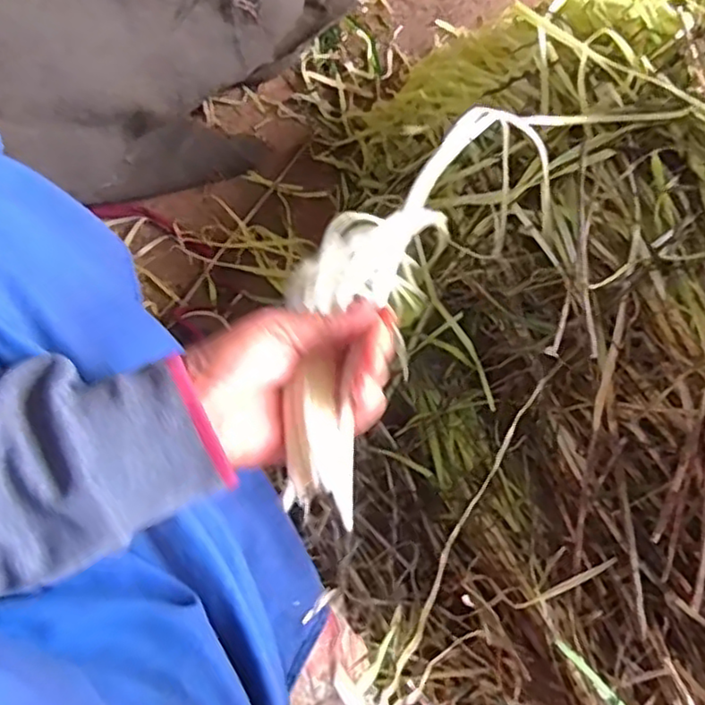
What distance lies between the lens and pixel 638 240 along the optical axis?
49.7 cm

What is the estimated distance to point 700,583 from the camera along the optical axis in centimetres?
51.0

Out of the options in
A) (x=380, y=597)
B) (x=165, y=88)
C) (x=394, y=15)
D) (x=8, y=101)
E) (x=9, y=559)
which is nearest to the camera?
(x=9, y=559)

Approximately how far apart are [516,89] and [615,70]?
0.096 metres

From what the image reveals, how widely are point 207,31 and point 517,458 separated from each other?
0.569m

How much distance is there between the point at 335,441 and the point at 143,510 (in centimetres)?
10.4

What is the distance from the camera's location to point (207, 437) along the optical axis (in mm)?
348

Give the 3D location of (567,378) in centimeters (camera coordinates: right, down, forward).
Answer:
(17.5, 2.1, 55.0)

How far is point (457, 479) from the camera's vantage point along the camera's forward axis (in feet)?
2.053

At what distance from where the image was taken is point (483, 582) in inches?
24.51

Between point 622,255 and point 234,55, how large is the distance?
0.528 m

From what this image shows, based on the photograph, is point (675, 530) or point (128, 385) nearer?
point (128, 385)

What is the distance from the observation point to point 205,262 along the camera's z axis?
803mm

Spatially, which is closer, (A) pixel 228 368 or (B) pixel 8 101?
(A) pixel 228 368

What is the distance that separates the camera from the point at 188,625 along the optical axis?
41.2 centimetres

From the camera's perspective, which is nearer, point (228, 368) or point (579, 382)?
point (228, 368)

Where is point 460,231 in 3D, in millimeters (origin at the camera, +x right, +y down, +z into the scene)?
(99, -112, 625)

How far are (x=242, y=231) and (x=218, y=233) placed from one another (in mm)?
29

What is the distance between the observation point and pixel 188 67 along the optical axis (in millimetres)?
760

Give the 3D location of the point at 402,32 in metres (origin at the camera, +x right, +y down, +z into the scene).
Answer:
(0.068, -0.435, 0.922)

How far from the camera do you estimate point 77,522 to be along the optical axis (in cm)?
31.9

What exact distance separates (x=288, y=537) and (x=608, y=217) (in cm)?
36.8

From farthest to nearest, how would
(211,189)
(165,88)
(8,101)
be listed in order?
1. (211,189)
2. (165,88)
3. (8,101)
